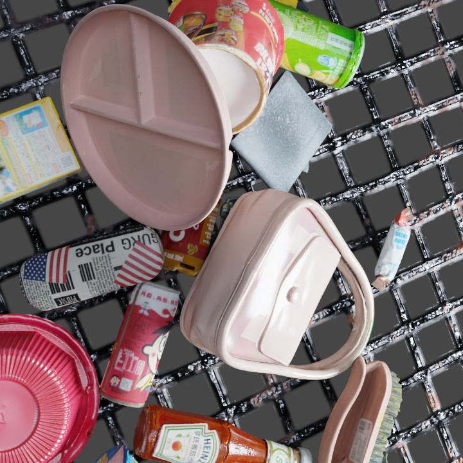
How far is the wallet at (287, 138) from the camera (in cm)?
69.0
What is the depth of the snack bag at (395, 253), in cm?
72.7
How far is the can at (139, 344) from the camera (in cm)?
65.6
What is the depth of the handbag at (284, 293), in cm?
67.0
